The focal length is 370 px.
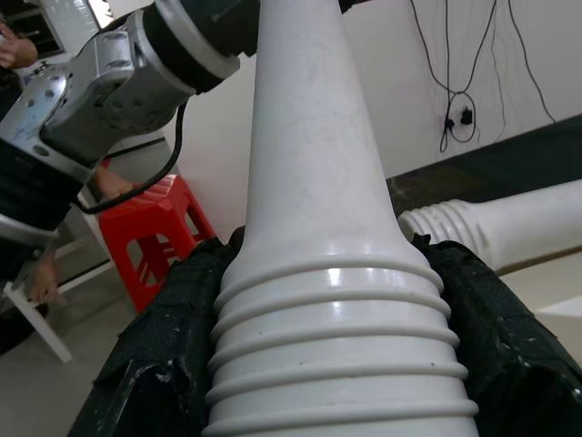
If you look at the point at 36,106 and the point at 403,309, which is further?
the point at 36,106

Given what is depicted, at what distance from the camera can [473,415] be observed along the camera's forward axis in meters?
0.060

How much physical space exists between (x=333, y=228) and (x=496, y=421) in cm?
4.1

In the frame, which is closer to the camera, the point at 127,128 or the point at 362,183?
the point at 362,183

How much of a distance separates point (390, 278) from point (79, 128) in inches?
9.19

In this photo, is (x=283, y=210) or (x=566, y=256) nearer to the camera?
(x=283, y=210)

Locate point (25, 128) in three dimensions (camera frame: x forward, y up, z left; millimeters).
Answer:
(223, 53, 159)

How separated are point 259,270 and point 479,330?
0.130 ft

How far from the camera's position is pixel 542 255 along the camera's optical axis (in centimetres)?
19.2

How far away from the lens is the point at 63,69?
23.1cm

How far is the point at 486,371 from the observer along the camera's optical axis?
60 millimetres

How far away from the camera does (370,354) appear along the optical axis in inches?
2.20

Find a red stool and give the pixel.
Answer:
(150,228)

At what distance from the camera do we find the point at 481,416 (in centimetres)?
6.1

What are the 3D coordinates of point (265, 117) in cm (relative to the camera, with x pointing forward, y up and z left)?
(8.5, 2.3, 0.6)

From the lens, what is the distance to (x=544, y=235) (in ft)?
0.627

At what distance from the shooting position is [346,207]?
2.73 inches

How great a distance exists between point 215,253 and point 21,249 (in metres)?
0.211
